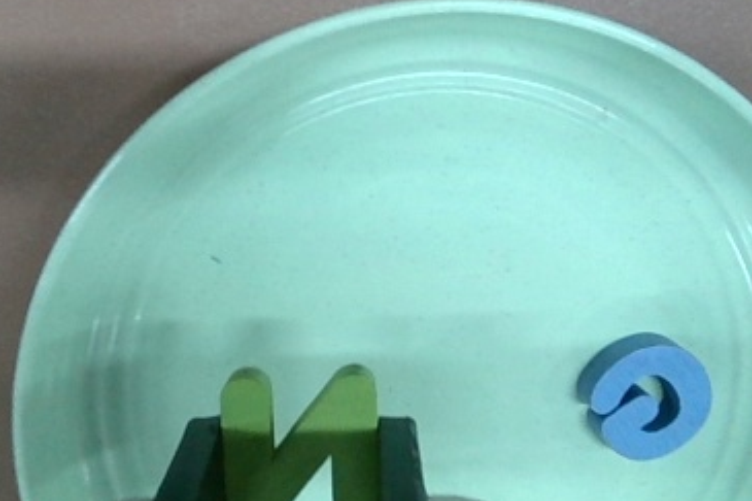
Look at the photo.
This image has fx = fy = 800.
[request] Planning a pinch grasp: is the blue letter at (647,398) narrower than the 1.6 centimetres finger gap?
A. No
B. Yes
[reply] A.
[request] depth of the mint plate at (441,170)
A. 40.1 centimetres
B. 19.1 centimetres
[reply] B.
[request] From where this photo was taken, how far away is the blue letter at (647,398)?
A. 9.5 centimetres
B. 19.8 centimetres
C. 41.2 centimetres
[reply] B.
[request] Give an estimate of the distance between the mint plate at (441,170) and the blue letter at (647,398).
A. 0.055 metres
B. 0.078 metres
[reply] B.
